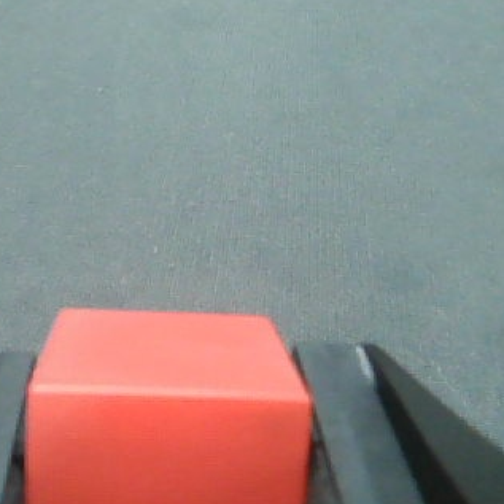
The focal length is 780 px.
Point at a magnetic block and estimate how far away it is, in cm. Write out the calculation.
Pixel: (170, 418)
Endpoints: (26, 452), (309, 452)
Apparent span = 309 - 26 = 283 px
Actual span ≈ 3.4 cm
Distance = focal length × actual span / apparent span = 780 × 3.4 / 283 = 9.4 cm
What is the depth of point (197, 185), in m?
0.521
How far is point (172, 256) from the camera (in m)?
0.467
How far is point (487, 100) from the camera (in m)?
0.601
